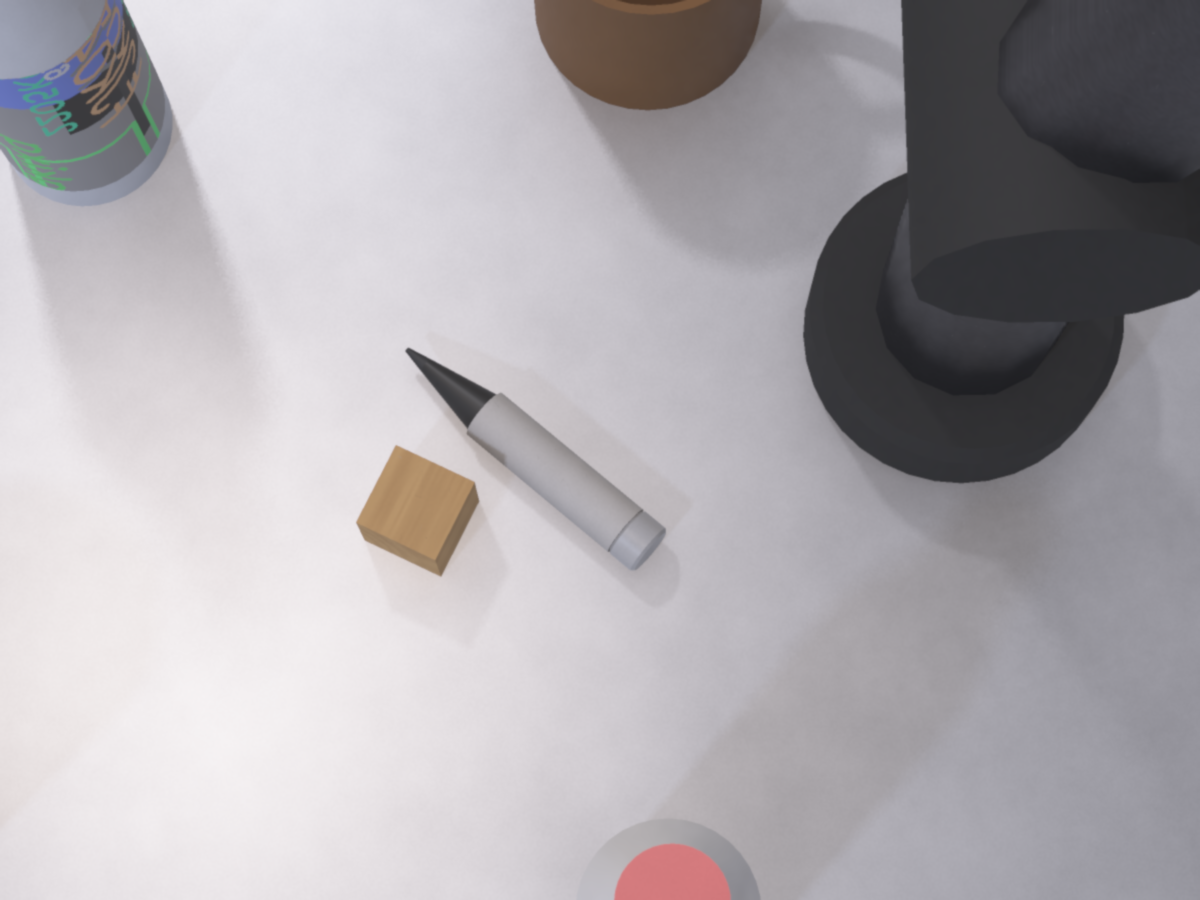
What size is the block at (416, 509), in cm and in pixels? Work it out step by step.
Actual span ≈ 3.2 cm
Edge pixels: (373, 488), (462, 532)
Span in the image = √((462 - 373)² + (532 - 488)²) = 99 px
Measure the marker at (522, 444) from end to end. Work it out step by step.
Actual span ≈ 10.7 cm
Edge pixels: (406, 349), (652, 552)
Span in the image = √((652 - 406)² + (552 - 349)²) = 319 px
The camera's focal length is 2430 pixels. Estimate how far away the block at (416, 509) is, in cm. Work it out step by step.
Distance = focal length × actual span / span in the image = 2430 × 3.2 / 99 = 78.5 cm
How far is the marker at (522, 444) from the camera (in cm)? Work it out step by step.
Distance = focal length × actual span / span in the image = 2430 × 10.7 / 319 = 81.5 cm
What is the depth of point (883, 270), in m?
0.779
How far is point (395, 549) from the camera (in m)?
0.785
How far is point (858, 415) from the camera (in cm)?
77.5
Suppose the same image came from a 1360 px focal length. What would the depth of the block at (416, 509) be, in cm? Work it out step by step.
Distance = focal length × actual span / span in the image = 1360 × 3.2 / 99 = 44.0 cm
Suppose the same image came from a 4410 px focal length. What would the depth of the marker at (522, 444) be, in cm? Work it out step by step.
Distance = focal length × actual span / span in the image = 4410 × 10.7 / 319 = 147.9 cm
